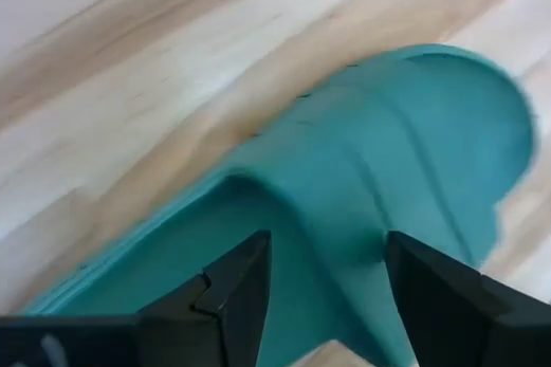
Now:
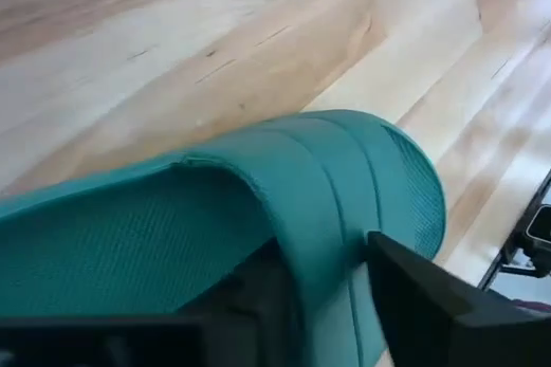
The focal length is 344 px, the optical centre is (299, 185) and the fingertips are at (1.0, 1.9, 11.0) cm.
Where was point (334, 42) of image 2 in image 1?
[453, 0]
